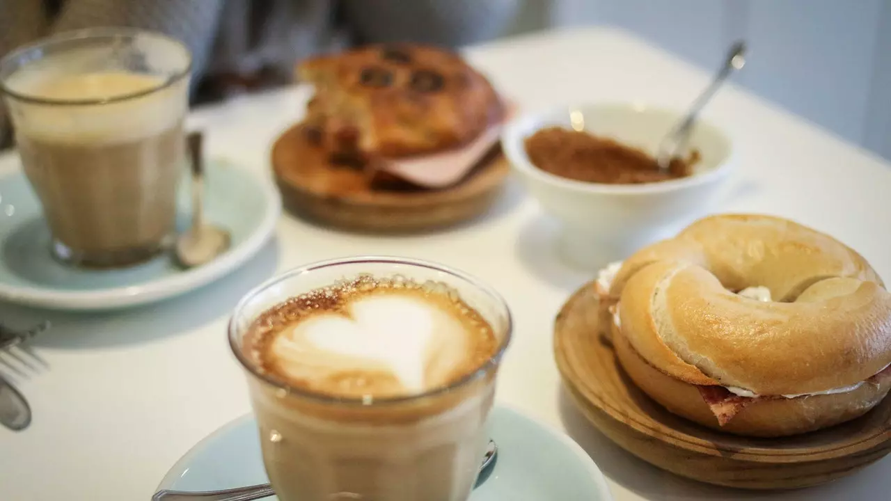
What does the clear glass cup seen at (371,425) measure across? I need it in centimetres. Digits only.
7.9

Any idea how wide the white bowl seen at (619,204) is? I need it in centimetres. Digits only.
9.7

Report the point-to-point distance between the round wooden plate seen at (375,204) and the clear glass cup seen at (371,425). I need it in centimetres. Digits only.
25.0

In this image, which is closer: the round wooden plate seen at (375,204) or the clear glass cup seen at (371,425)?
clear glass cup

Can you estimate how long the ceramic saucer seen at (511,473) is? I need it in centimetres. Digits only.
15.1

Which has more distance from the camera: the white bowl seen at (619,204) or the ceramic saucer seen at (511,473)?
white bowl

